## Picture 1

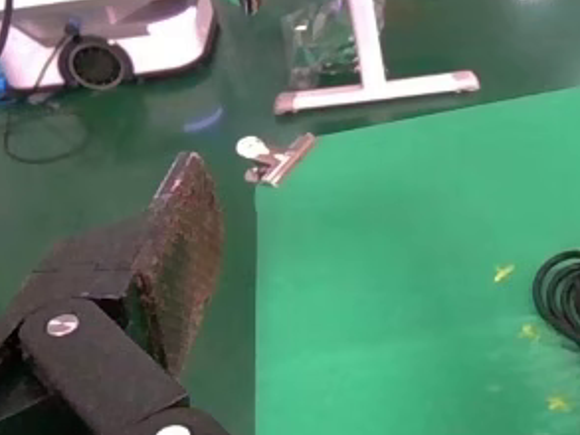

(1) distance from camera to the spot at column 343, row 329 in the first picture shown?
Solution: 62 cm
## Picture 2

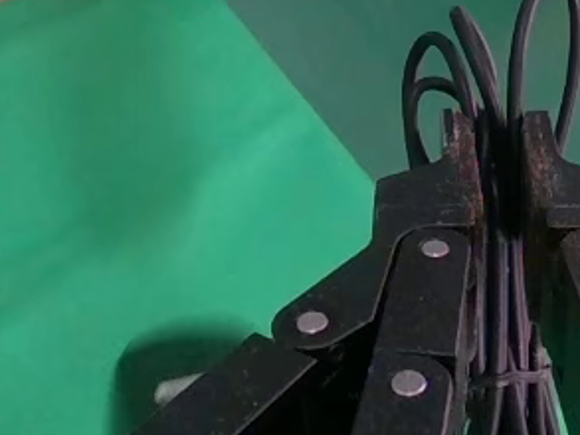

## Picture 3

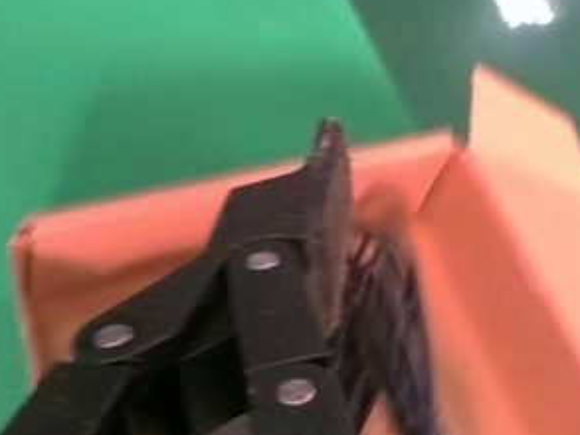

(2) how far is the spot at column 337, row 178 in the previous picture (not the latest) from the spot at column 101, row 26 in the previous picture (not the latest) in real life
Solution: 14 cm
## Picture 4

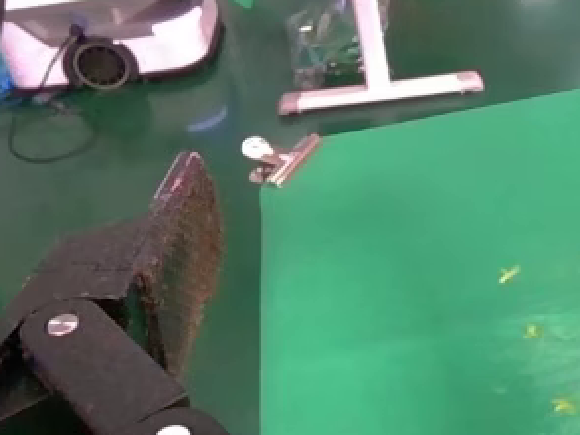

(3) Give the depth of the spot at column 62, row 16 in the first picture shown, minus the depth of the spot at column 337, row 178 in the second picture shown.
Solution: 194 cm
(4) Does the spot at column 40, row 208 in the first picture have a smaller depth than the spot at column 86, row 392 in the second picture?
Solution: no
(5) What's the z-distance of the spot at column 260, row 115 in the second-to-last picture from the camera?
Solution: 41 cm
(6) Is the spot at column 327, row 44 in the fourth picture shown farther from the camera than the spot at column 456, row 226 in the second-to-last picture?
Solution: yes
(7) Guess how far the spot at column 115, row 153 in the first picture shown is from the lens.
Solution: 230 cm
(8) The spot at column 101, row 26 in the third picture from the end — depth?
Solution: 44 cm
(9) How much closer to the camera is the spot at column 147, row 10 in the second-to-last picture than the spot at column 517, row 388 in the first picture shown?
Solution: 12 cm
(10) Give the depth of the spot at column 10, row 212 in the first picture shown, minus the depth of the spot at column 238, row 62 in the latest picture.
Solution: -37 cm
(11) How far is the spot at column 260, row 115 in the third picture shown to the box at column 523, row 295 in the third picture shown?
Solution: 15 cm
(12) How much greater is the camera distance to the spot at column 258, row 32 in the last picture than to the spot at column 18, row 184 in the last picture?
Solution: 40 cm
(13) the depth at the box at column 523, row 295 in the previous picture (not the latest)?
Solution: 34 cm
